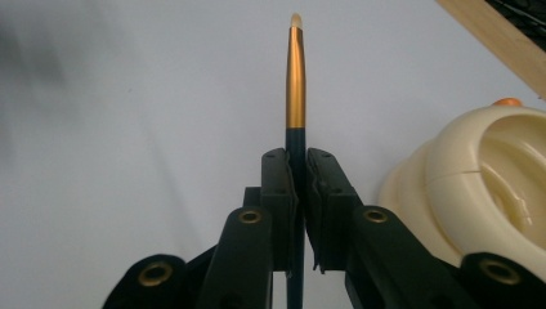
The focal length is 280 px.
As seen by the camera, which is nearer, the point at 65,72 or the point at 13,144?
the point at 13,144

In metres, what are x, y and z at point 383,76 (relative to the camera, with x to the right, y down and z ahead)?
(0.113, -0.080, 0.286)

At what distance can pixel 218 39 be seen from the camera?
0.953 ft

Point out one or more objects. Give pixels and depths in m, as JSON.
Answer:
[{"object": "holder", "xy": [477, 187], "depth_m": 0.132}, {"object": "brush", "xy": [295, 83], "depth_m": 0.088}]

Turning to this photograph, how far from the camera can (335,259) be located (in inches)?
3.00

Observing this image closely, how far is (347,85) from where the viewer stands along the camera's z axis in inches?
10.91

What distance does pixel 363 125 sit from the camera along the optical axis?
0.258 m

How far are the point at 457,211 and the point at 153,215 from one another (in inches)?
7.69

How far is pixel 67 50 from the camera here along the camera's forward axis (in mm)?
270

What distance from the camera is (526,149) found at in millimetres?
175

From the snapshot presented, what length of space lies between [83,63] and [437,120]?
34.3 cm

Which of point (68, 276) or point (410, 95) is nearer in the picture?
point (68, 276)

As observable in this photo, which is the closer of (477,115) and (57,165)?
(477,115)

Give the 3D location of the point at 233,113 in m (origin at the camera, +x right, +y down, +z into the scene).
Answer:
(-0.035, -0.036, 0.253)

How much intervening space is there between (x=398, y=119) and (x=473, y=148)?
12.9 cm

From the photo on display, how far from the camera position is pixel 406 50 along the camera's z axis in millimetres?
305

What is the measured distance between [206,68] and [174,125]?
0.069m

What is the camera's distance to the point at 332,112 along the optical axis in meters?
0.262
